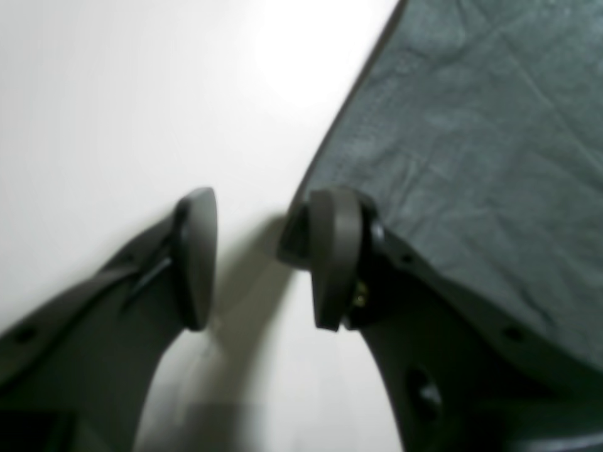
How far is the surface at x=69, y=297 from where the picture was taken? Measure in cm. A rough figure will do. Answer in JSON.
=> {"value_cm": 7}
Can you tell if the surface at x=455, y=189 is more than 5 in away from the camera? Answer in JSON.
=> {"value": true}
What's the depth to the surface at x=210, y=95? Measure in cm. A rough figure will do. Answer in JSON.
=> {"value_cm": 12}
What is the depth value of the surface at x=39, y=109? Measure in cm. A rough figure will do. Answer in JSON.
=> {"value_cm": 10}
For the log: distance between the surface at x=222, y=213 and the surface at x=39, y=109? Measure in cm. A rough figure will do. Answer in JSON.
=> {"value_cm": 7}
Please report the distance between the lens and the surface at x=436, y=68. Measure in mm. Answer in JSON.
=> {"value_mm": 139}
